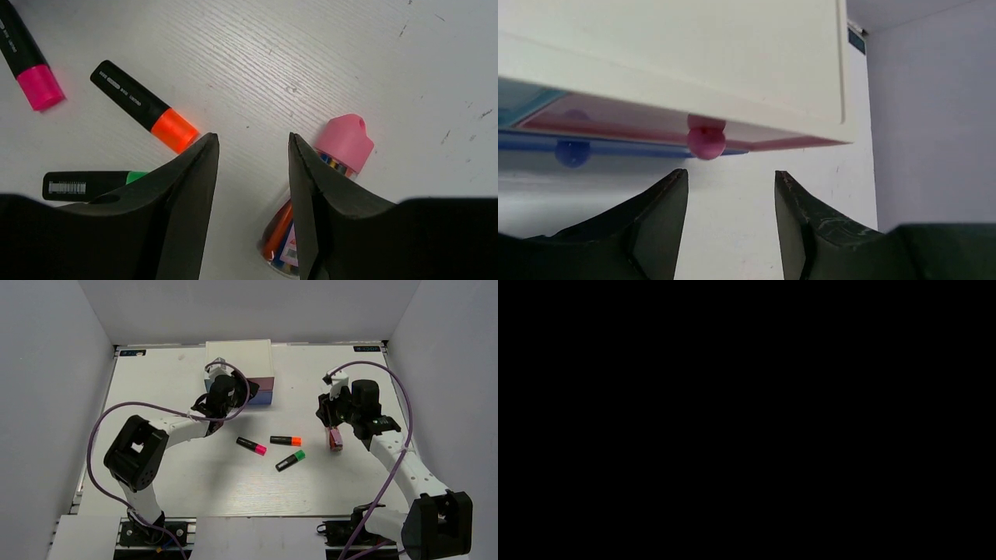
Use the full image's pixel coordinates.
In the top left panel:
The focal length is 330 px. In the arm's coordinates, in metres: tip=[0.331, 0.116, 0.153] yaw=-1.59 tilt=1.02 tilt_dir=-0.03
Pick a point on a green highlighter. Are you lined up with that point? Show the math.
Green highlighter: at (92, 184)
Going straight down, the gripper lands at: (256, 144)
Gap right in the picture ≈ -0.137 m
Gap up in the picture ≈ -0.035 m
Picture right, in the arm's axes = (cos(yaw), sin(yaw)) = (cos(-1.59), sin(-1.59)) = (-0.019, -1.000)
Picture up, in the arm's axes = (-sin(yaw), cos(yaw)) = (1.000, -0.019)
Move = gap right · picture right + gap up · picture up = -0.137 · (-0.019, -1.000) + (-0.035) · (1.000, -0.019) = (-0.032, 0.138) m
Target = tip + move = (0.331, 0.116) + (-0.032, 0.138) = (0.299, 0.254) m
Distance to move = √((-0.032)² + 0.138²) = 0.142 m
Lined up (within 0.02 m)? 0.142 ≥ 0.02, so no
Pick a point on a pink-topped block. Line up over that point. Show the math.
Pink-topped block: at (341, 143)
Going straight down, the gripper lands at: (256, 144)
Gap right in the picture ≈ 0.065 m
Gap up in the picture ≈ 0.002 m
Picture right, in the arm's axes = (cos(yaw), sin(yaw)) = (cos(-1.59), sin(-1.59)) = (-0.019, -1.000)
Picture up, in the arm's axes = (-sin(yaw), cos(yaw)) = (1.000, -0.019)
Move = gap right · picture right + gap up · picture up = 0.065 · (-0.019, -1.000) + 0.002 · (1.000, -0.019) = (0.001, -0.065) m
Target = tip + move = (0.331, 0.116) + (0.001, -0.065) = (0.332, 0.051) m
Distance to move = √(0.001² + (-0.065)²) = 0.065 m
Lined up to begin with (within 0.02 m)? 0.065 ≥ 0.02, so no
